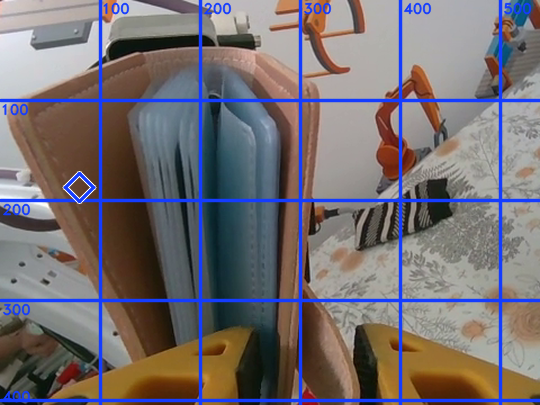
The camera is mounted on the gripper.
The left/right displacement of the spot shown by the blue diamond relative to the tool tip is 4.0 cm to the left.
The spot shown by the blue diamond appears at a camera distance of 7.8 cm.
